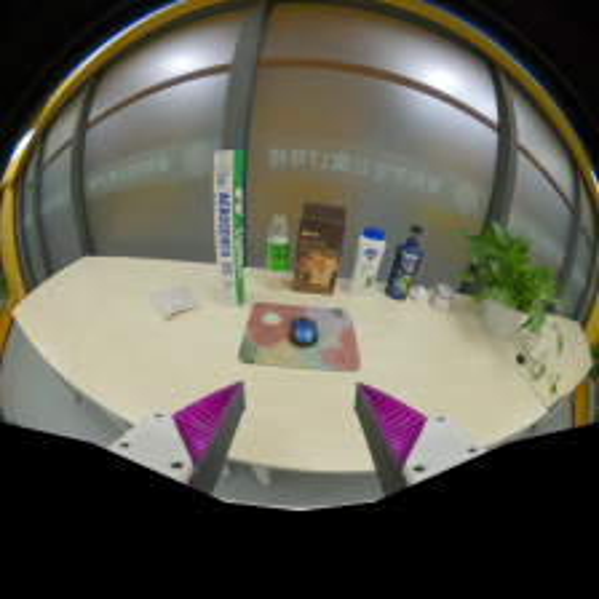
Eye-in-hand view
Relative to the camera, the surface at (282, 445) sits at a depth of 0.318 m.
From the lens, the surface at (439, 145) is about 0.554 m away.
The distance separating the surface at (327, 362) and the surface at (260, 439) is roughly 0.212 m.
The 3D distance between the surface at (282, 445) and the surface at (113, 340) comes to 0.467 m.
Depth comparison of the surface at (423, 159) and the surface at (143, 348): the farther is the surface at (423, 159).
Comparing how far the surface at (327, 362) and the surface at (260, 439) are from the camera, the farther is the surface at (327, 362).
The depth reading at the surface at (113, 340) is 0.433 m.
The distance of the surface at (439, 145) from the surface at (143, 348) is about 1.056 m.
